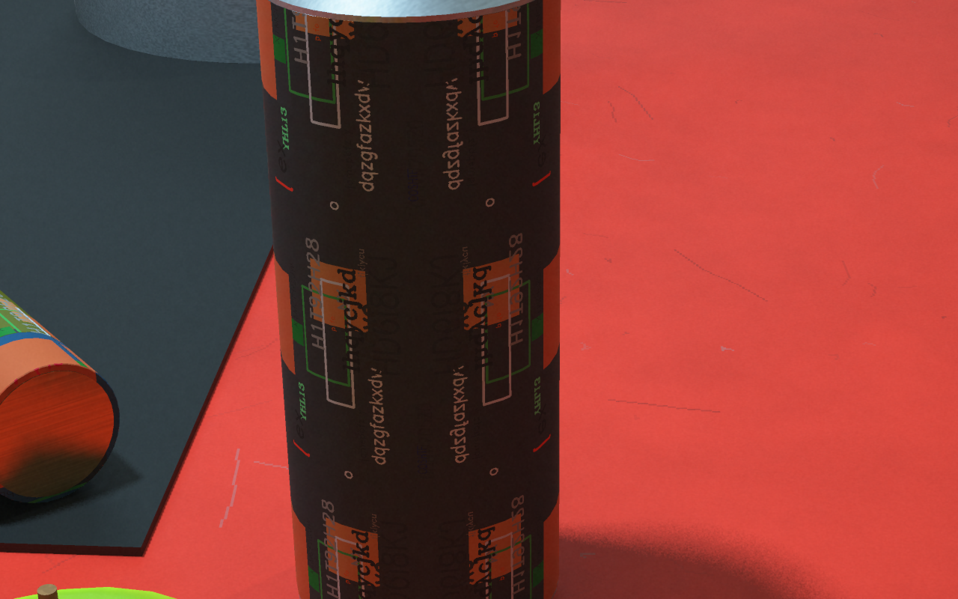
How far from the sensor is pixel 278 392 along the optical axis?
464 millimetres

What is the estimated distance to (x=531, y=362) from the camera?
1.130 ft

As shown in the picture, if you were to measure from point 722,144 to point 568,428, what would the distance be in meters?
0.191

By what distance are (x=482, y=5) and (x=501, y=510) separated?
0.097m

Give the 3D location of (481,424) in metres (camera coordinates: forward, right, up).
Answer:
(0.341, 0.000, -0.022)

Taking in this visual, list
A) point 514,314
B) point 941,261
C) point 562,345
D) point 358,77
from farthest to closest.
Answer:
point 941,261, point 562,345, point 514,314, point 358,77

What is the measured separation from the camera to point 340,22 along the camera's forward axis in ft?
1.010

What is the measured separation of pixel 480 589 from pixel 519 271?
64 millimetres

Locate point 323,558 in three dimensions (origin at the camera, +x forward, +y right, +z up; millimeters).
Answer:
(360, -30, -49)

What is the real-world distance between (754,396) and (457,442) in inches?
5.38

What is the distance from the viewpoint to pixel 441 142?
1.035 feet

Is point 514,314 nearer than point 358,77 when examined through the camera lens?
No

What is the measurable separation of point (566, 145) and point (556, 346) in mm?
263

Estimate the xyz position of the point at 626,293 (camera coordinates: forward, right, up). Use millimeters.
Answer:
(511, 40, 2)

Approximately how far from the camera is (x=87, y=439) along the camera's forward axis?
41.5cm

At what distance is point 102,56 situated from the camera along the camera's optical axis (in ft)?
2.270

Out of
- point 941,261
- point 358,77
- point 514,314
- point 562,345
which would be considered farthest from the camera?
point 941,261

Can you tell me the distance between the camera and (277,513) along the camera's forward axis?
0.414m

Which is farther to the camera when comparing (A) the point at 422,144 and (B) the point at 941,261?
(B) the point at 941,261

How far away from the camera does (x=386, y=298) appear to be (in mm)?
328

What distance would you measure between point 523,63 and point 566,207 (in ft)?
0.812

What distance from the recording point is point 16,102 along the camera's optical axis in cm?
64.9
